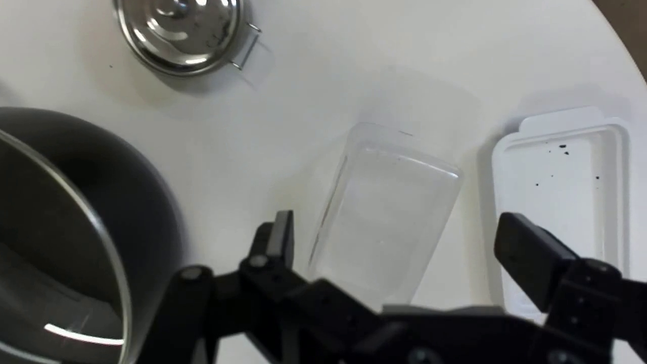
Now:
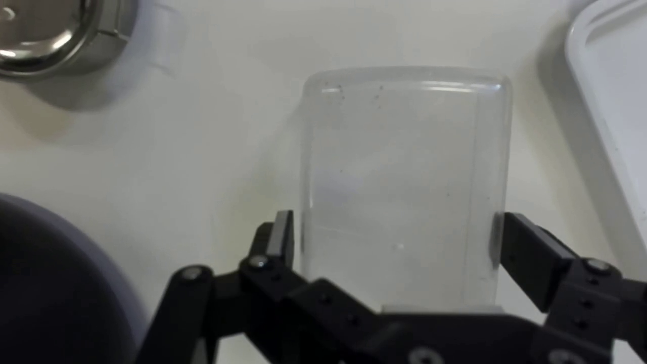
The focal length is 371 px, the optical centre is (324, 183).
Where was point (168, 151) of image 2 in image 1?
[237, 137]
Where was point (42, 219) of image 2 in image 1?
[138, 157]
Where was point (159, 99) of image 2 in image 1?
[242, 103]
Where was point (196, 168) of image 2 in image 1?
[253, 153]
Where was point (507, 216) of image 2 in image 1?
on the gripper
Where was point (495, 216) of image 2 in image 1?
[426, 235]
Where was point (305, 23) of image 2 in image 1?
[350, 86]
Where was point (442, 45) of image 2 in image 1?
[428, 125]
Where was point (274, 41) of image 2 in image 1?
[328, 90]
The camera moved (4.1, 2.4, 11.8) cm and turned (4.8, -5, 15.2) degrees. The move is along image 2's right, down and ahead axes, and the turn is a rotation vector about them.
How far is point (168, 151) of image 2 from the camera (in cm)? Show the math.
In image 1: (237, 137)
Lens distortion: small
With the camera's turn undone = (237, 137) rotated by (-4.8, 5, -15.2) degrees = (266, 188)
Shift in x = 266 − 168 = 98 px
Pixels from centre = 266 − 324 = -58 px
Depth = (focal length × move right − pixels from centre × move ahead) / shift = (371 × 4.1 − (-58) × 11.8) / 98 = (1521.1 − (-684.4)) / 98 = 2205.5 / 98 = 22.5 cm
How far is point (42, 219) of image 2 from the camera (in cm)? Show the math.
In image 1: (138, 157)
Lens distortion: small
With the camera's turn undone = (138, 157) rotated by (-4.8, 5, -15.2) degrees = (180, 232)
Shift in x = 180 − 42 = 138 px
Pixels from centre = 180 − 324 = -144 px
Depth = (focal length × move right − pixels from centre × move ahead) / shift = (371 × 4.1 − (-144) × 11.8) / 138 = (1521.1 − (-1699.2)) / 138 = 3220.3 / 138 = 23.3 cm
